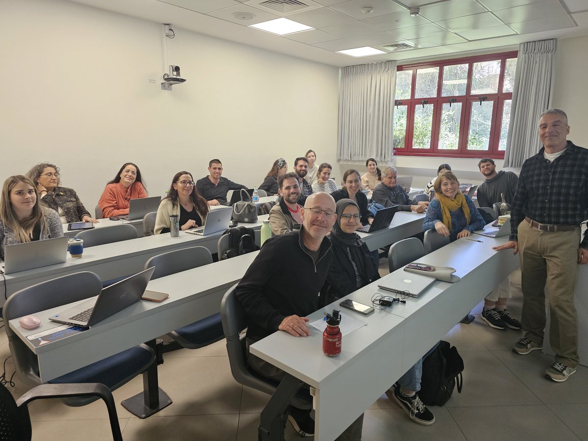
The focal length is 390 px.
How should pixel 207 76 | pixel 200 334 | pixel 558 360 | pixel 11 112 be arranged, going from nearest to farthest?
pixel 200 334 < pixel 558 360 < pixel 11 112 < pixel 207 76

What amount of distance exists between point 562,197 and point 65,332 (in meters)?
2.94

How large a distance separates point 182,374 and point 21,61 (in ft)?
14.1

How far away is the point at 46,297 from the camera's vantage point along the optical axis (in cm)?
197

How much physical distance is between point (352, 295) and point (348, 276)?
9.9 inches

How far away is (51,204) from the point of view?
4.17m

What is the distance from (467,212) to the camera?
3494mm

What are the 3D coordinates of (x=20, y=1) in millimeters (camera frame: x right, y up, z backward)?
(-3160, 2531, -4457)

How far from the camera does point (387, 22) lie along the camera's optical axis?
215 inches

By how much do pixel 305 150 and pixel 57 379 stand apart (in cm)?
746

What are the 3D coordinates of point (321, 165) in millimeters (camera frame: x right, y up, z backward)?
(420, 845, -5957)

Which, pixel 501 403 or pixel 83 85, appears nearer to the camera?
pixel 501 403

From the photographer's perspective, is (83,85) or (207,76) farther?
(207,76)

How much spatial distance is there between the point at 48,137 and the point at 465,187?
21.1 ft

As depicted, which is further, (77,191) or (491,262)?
(77,191)

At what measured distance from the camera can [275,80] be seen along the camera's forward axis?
7703 mm

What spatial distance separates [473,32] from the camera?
606 centimetres

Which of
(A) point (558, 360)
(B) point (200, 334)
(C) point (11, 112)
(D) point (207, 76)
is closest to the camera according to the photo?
(B) point (200, 334)

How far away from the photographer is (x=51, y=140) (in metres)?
4.92

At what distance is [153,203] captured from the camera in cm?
428

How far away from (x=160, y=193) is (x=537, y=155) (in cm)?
517

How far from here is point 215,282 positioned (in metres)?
2.29

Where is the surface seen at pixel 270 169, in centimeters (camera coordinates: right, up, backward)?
(-48, 102, -778)
